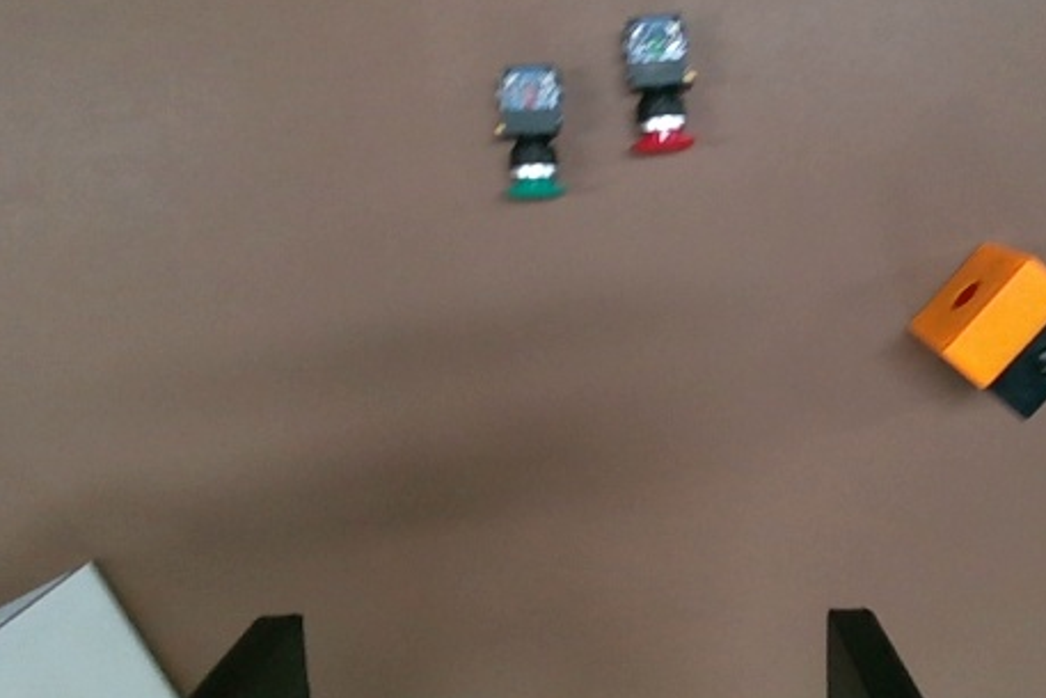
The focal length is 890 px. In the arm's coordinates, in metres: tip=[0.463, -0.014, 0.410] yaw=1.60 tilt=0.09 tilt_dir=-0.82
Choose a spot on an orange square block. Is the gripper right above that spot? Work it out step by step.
Orange square block: pixel (1003, 296)
Spot straight below the gripper: (647, 279)
Offset right in the picture ≈ 0.201 m
Offset up in the picture ≈ 0.000 m
Picture right, in the arm's axes = (cos(yaw), sin(yaw)) = (cos(1.60), sin(1.60)) = (-0.029, 1.000)
Picture up, in the arm's axes = (-sin(yaw), cos(yaw)) = (-1.000, -0.029)
Move = offset right × picture right + offset up × picture up = 0.201 × (-0.029, 1.000) + 0.000 × (-1.000, -0.029) = (-0.006, 0.201) m
Target = tip + move = (0.463, -0.014) + (-0.006, 0.201) = (0.457, 0.187) m
Distance to move = √((-0.006)² + 0.201²) = 0.201 m
Lined up (within 0.02 m)? 0.201 ≥ 0.02, so no
